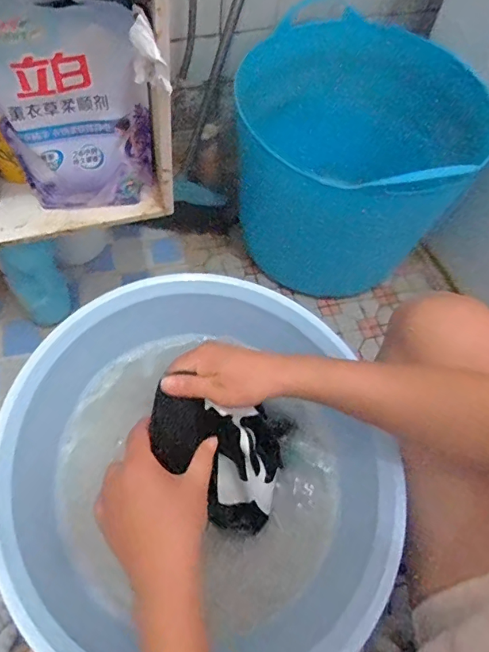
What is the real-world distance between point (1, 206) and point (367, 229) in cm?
75.6

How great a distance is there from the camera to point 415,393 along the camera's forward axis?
39.7cm

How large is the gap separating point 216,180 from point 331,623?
2.514 feet

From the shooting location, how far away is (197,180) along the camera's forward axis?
36.39 inches

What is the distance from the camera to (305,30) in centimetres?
77.6

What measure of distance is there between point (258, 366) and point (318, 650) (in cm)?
23.5

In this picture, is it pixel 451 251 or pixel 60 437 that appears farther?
pixel 451 251

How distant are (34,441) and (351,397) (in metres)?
0.34

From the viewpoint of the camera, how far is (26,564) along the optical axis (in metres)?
0.41

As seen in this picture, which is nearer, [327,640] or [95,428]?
[327,640]

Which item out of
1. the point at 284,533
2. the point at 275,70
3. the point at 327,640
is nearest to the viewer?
the point at 327,640

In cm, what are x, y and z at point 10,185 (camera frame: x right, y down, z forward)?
(-30.5, -18.3, 53.7)

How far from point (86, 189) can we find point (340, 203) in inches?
24.93

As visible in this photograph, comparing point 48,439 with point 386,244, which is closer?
point 48,439

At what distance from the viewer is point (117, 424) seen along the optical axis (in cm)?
57.5

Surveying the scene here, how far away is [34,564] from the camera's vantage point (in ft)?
1.37

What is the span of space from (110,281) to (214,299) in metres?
0.46

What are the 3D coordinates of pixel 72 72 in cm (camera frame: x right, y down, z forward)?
(-16.7, -24.6, 39.2)

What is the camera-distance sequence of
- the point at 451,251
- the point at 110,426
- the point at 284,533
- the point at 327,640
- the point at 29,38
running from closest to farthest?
the point at 29,38
the point at 327,640
the point at 284,533
the point at 110,426
the point at 451,251

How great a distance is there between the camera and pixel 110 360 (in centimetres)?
57.5

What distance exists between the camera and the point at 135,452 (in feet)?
1.25

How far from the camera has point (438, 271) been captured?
40.00 inches

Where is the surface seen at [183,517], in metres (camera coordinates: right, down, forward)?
(-0.050, 0.145, 0.370)
